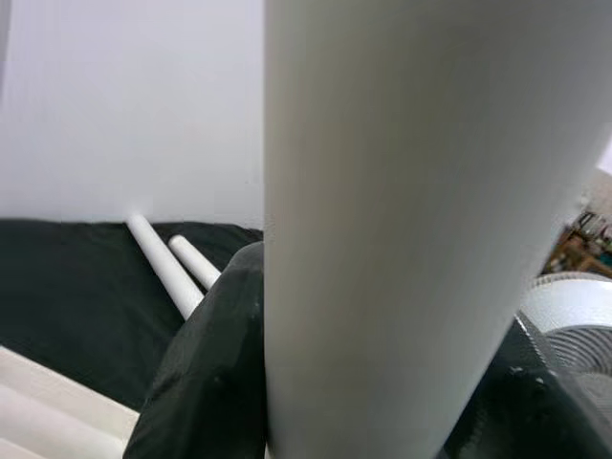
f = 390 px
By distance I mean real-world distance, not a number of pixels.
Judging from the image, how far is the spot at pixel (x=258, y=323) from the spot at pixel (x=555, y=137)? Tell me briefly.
It comes to 4.8 cm.
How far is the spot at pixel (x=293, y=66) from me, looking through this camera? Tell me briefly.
4.8 cm.
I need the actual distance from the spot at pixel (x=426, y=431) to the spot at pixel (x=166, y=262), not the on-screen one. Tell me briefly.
Estimated: 54.2 cm.
